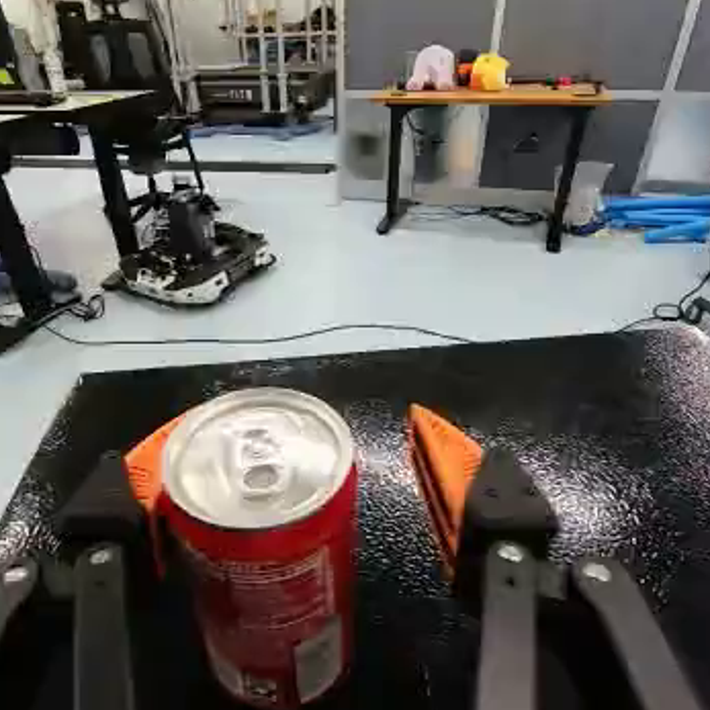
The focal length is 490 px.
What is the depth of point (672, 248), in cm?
244.5
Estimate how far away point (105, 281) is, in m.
2.285
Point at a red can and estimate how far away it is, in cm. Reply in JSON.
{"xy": [258, 471], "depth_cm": 14.8}
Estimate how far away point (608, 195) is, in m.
2.767
